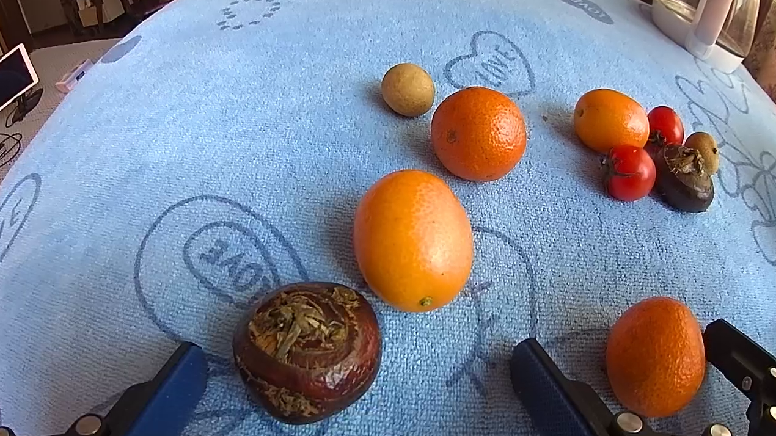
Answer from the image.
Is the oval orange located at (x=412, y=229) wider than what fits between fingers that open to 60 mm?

Nope.

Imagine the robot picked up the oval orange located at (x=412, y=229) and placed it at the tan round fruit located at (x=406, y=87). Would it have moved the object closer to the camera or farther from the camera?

Farther.

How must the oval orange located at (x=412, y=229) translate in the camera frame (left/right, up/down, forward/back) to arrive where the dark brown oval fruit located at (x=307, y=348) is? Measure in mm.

27 mm to the left, 29 mm down and 13 mm back.

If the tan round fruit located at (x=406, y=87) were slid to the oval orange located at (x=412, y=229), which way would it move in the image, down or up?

Down.

